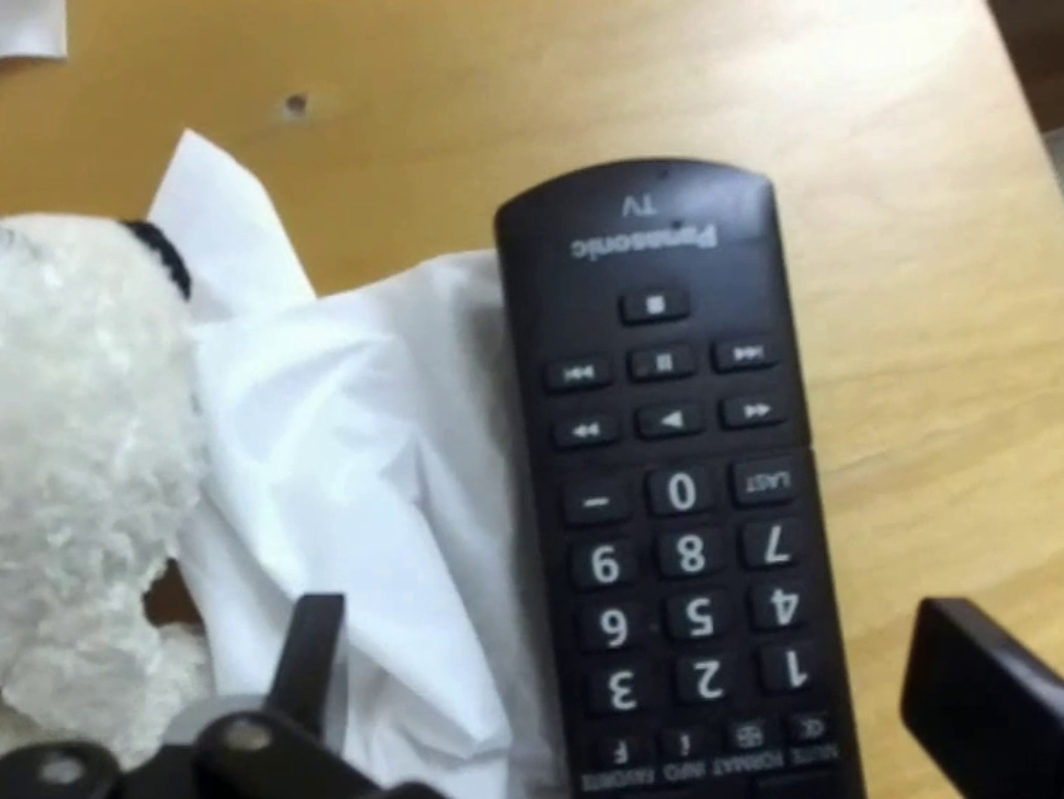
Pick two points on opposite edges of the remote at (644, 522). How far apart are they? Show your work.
Actual size ~ 4.9 cm
Endpoints: (537, 538), (818, 496)
Size in pixels = sqrt((818 - 537)**2 + (538 - 496)**2) = 284 px
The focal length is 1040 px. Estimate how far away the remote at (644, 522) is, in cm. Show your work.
Depth = focal length * actual size / size in pixels = 1040 * 4.9 / 284 = 17.9 cm
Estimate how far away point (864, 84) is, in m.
0.21
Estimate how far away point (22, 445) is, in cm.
13.0
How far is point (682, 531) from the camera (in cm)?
17.5
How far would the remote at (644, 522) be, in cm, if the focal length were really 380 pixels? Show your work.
Depth = focal length * actual size / size in pixels = 380 * 4.9 / 284 = 6.6 cm
